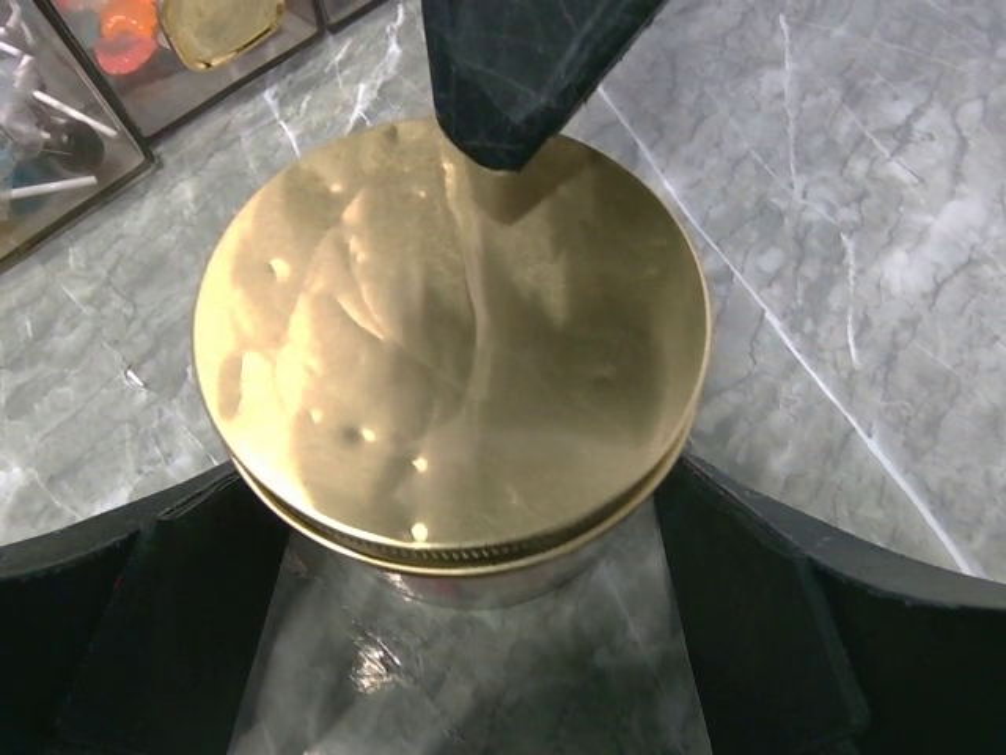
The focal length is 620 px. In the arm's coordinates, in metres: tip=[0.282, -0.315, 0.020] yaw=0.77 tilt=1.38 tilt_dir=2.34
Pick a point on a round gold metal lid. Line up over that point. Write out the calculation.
Round gold metal lid: pixel (451, 353)
Spot straight below the gripper: (476, 454)
Offset right in the image ≈ -0.002 m
Offset up in the image ≈ -0.008 m (measured in the arm's xy plane; from this camera angle, the point appears above the landing spot)
Image right, in the arm's axes = (cos(yaw), sin(yaw)) = (cos(0.77), sin(0.77)) = (0.718, 0.696)
Image up, in the arm's axes = (-sin(yaw), cos(yaw)) = (-0.696, 0.718)
Move = offset right * image right + offset up * image up = -0.002 * (0.718, 0.696) + (-0.008) * (-0.696, 0.718) = (0.004, -0.007) m
Goal = tip + move = (0.282, -0.315) + (0.004, -0.007) = (0.286, -0.322) m
Length of the move = sqrt(0.004^2 + (-0.007)^2) = 0.008 m
Lined up to begin with (within 0.02 m)? 0.008 < 0.02, so yes
